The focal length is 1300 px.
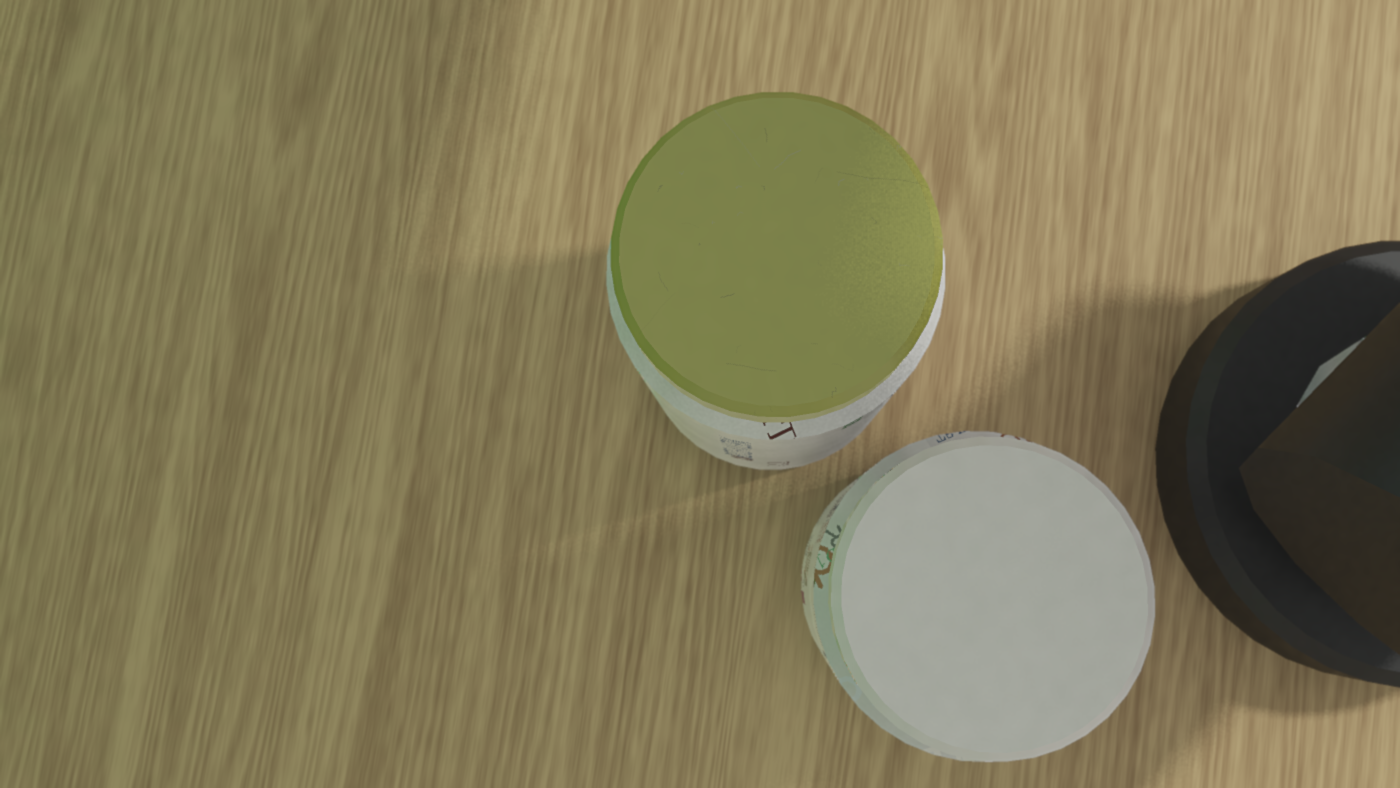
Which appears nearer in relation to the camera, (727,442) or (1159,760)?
(727,442)

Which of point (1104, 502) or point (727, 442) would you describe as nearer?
point (1104, 502)

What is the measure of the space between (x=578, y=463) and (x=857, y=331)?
145 millimetres

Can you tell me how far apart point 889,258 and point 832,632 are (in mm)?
82

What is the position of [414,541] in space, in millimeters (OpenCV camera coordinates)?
(-84, 43, 381)

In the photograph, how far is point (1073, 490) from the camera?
265mm

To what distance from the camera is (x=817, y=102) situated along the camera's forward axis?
26.3 centimetres

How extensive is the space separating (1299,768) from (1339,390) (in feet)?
0.479

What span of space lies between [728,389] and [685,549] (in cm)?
12.9

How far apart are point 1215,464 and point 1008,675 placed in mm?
113

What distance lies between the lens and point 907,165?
0.855ft

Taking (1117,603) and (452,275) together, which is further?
(452,275)

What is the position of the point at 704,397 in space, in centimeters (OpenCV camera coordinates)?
(0.1, 0.1, 25.8)

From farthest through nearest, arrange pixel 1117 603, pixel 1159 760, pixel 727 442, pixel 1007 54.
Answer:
pixel 1007 54 > pixel 1159 760 > pixel 727 442 > pixel 1117 603

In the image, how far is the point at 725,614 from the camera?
0.374 meters

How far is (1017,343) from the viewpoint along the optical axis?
38.0 cm

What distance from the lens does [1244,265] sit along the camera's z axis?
0.380 m

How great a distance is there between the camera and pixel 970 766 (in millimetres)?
366

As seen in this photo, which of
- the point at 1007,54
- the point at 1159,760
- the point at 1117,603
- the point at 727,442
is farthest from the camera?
the point at 1007,54

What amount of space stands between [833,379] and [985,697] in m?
0.071

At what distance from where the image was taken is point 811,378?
0.841ft

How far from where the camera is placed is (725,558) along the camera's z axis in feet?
1.234

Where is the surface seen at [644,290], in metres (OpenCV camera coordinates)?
(-0.011, -0.021, 0.260)
